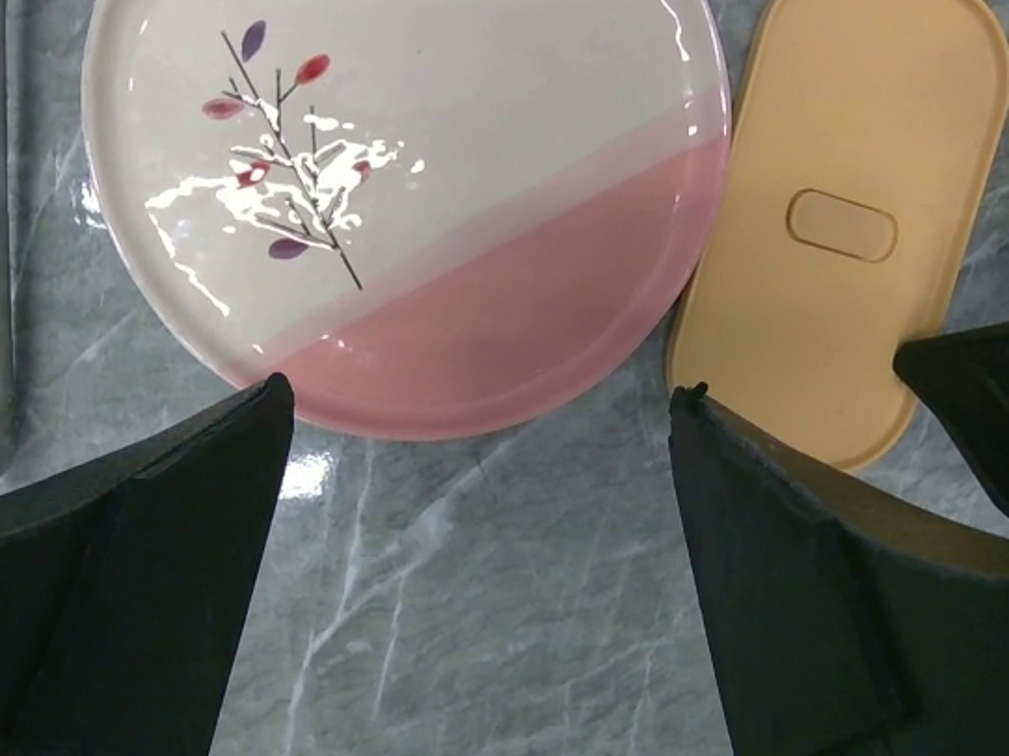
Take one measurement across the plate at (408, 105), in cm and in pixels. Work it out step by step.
Actual size ~ 21.2 cm
Edge pixels: (88, 150), (726, 150)
Apparent size = 726 - 88 = 638 px
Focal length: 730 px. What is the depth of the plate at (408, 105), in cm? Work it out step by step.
Distance = focal length * actual size / apparent size = 730 * 21.2 / 638 = 24.3 cm
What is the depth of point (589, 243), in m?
0.256
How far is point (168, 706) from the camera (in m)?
0.099
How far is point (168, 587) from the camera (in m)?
0.098
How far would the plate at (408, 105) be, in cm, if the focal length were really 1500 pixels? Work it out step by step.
Distance = focal length * actual size / apparent size = 1500 * 21.2 / 638 = 49.8 cm
